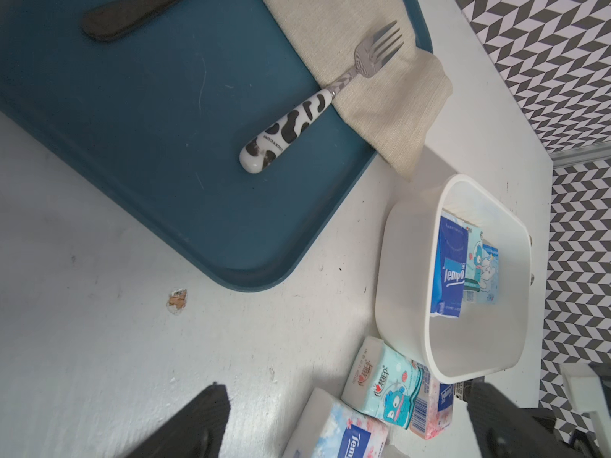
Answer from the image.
From pixel (151, 342) to the dark blue packet located at (449, 269) it is 221 millimeters.
In camera coordinates, the blue tray located at (147, 138) has a depth of 145 millimeters.
Of the dark blue packet located at (449, 269) and the cow-patterned fork located at (305, 115), the shallower in depth is the cow-patterned fork.
In this image, the depth of the white storage box located at (404, 278) is roughly 207 millimeters.
Along the camera's viewing axis, pixel (354, 60) is 212 millimeters out.
The real-world distance between the blue tray located at (147, 138) and pixel (321, 40) is approximately 138 millimeters.
Looking at pixel (159, 397) and pixel (293, 216), the one further back is pixel (293, 216).
